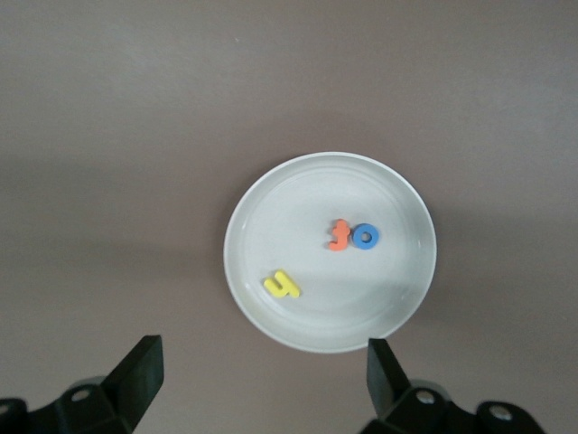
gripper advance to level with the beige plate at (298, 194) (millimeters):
179
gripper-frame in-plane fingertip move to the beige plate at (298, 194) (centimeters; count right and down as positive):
(1.9, -6.2)
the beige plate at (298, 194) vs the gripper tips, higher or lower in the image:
higher
